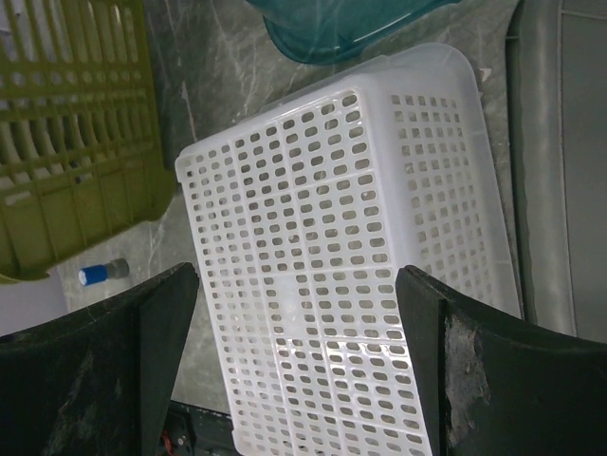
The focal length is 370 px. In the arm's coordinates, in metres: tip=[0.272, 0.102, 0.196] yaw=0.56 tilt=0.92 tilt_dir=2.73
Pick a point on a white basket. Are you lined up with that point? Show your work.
White basket: at (361, 180)
Going straight down, the gripper lands at: (389, 235)
Error right in the picture ≈ -0.021 m
Error up in the picture ≈ 0.031 m
Picture right, in the arm's axes = (cos(yaw), sin(yaw)) = (cos(0.56), sin(0.56)) = (0.847, 0.531)
Picture up, in the arm's axes = (-sin(yaw), cos(yaw)) = (-0.531, 0.847)
Move = error right × picture right + error up × picture up = -0.021 × (0.847, 0.531) + 0.031 × (-0.531, 0.847) = (-0.034, 0.015) m
New position = tip + move = (0.272, 0.102) + (-0.034, 0.015) = (0.238, 0.117) m
Distance to move = √((-0.034)² + 0.015²) = 0.037 m
Lined up (within 0.02 m)? 0.037 ≥ 0.02, so no
